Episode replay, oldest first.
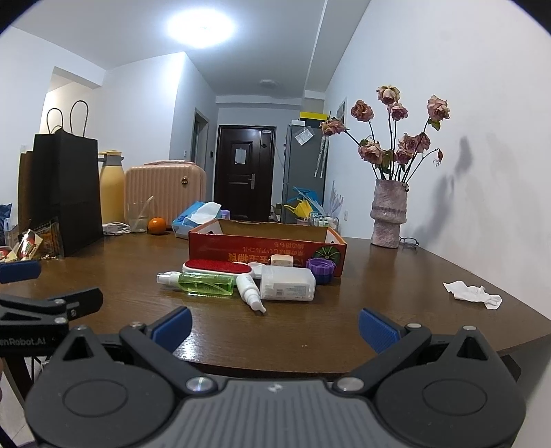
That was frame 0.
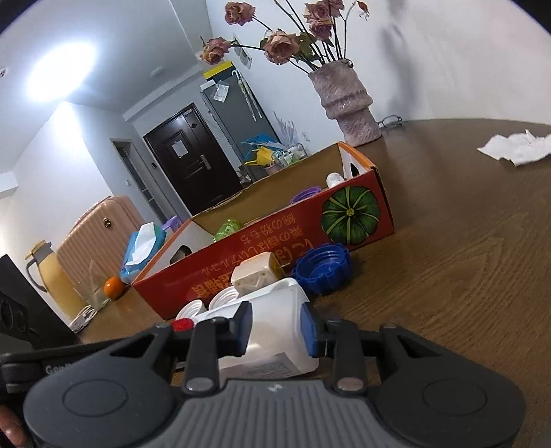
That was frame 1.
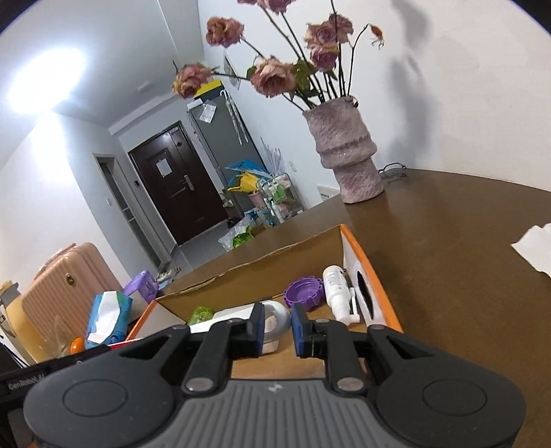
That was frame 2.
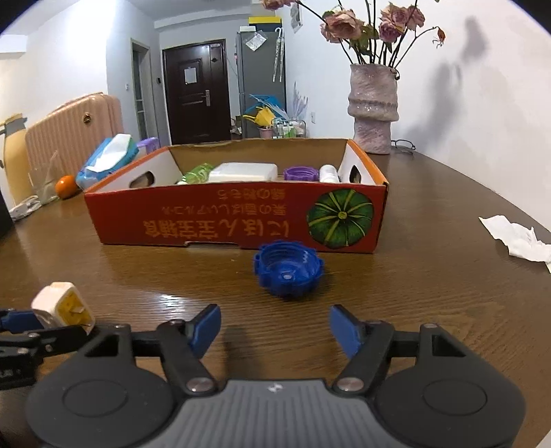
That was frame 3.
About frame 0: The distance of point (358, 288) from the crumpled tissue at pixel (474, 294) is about 26.6cm.
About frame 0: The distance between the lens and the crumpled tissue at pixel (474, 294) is 41.6cm.
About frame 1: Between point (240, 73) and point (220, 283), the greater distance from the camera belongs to point (240, 73).
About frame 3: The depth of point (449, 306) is 17.1cm.
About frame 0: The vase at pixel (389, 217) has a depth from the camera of 82.0cm.
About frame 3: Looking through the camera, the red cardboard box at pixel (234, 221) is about 22.8cm away.
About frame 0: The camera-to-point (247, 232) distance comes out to 72.6cm.
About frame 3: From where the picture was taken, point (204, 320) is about 10.6cm away.
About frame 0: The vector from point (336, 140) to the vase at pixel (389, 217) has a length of 226.8cm.
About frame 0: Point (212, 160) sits 469.1cm from the camera.
